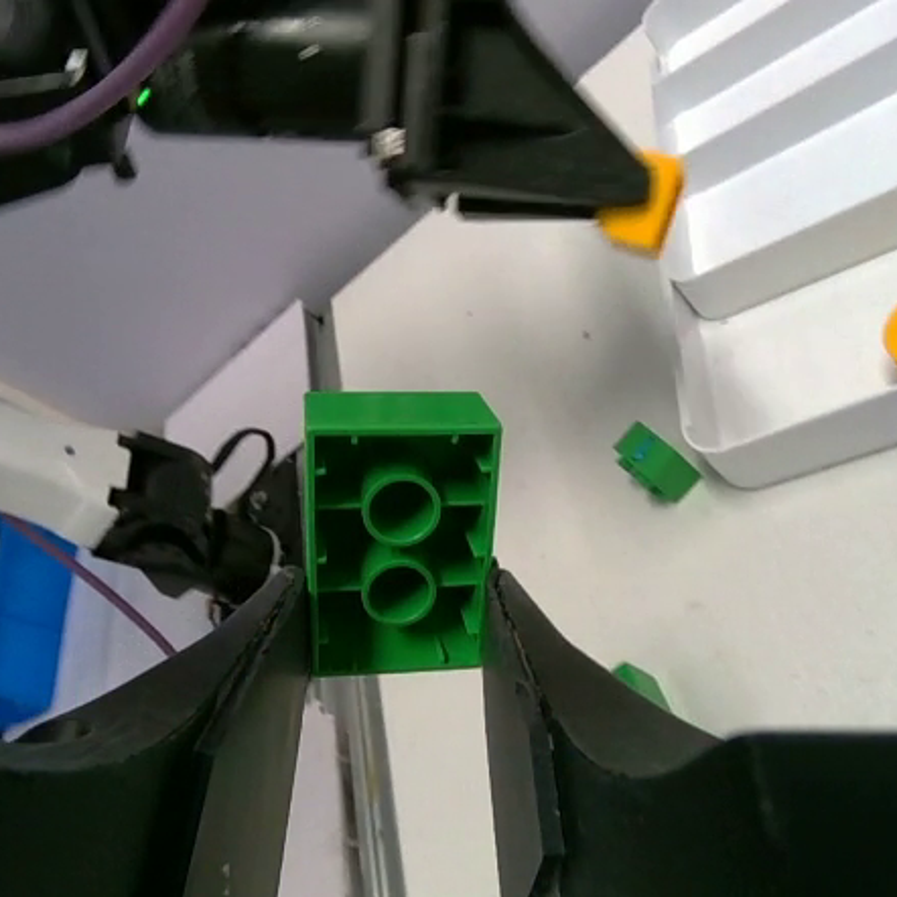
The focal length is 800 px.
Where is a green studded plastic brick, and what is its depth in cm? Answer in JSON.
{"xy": [402, 465], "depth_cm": 13.0}
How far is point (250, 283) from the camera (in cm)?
77.4
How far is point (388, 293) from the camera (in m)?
0.689
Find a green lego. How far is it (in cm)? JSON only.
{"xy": [646, 455], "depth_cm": 39.7}
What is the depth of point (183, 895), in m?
0.068
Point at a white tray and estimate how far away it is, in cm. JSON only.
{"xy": [881, 151], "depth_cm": 40.9}
